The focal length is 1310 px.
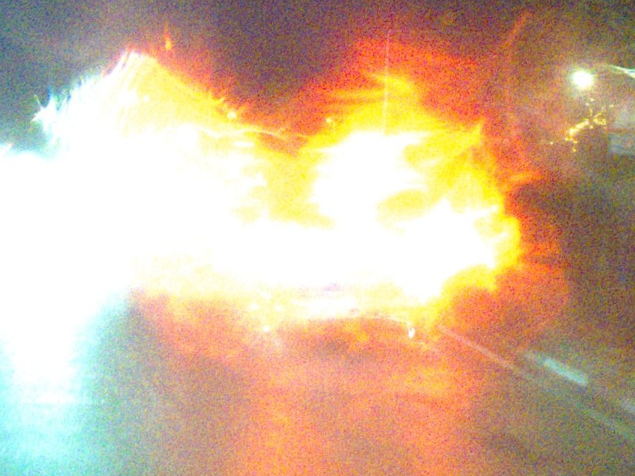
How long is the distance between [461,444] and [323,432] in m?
0.90

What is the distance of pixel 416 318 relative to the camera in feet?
42.7

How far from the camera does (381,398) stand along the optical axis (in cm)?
1040

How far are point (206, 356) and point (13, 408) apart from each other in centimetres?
356

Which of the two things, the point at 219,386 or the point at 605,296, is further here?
the point at 605,296

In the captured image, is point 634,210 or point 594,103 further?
point 634,210

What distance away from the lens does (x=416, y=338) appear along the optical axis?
13.0 meters

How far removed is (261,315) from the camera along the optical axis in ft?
42.0

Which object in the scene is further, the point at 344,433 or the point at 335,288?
the point at 335,288

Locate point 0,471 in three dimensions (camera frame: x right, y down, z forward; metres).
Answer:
(-1.75, 1.24, 7.14)

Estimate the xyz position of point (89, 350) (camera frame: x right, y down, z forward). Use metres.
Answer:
(-2.26, 1.07, 12.89)

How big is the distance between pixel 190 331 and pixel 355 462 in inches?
293

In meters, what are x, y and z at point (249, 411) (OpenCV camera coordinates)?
(-0.49, 1.18, 9.37)

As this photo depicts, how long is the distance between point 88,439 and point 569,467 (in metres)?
2.91

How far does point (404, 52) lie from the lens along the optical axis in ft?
104

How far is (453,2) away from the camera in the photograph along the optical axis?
31.9m

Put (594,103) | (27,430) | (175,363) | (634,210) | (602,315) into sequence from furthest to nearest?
(634,210), (594,103), (602,315), (175,363), (27,430)

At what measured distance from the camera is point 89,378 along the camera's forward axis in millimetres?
10993

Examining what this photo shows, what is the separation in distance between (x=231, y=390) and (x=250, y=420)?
1579 millimetres

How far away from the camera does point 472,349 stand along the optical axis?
44.8ft

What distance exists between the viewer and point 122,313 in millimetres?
16916

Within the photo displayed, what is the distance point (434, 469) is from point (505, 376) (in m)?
4.59

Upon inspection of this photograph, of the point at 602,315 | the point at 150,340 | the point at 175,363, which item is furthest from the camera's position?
the point at 602,315
